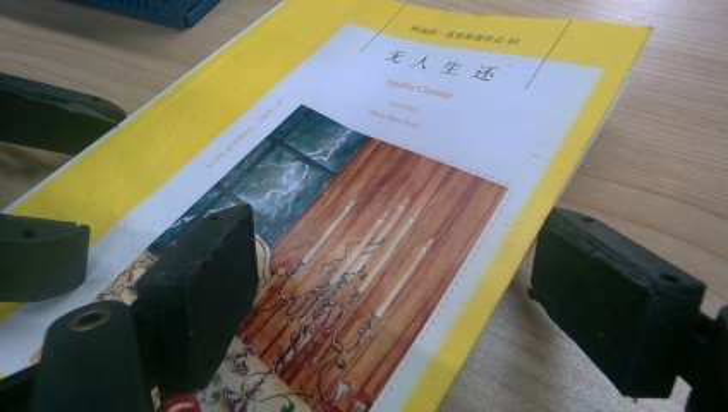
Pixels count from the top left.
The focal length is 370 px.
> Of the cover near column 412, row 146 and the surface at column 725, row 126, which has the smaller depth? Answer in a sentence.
Checking the cover near column 412, row 146 against the surface at column 725, row 126, the one with less depth is the cover near column 412, row 146.
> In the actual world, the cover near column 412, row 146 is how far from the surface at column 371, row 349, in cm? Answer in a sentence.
The vector from the cover near column 412, row 146 to the surface at column 371, row 349 has a length of 5.3 cm.
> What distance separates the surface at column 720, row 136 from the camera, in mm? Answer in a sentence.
Seen from the camera, the surface at column 720, row 136 lies at a depth of 130 mm.
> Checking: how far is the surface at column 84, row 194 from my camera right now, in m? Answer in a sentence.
Seen from the camera, the surface at column 84, row 194 lies at a depth of 0.125 m.
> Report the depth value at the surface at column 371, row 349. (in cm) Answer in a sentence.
Relative to the camera, the surface at column 371, row 349 sits at a depth of 8.2 cm.
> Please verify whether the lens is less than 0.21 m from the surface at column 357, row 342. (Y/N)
Y
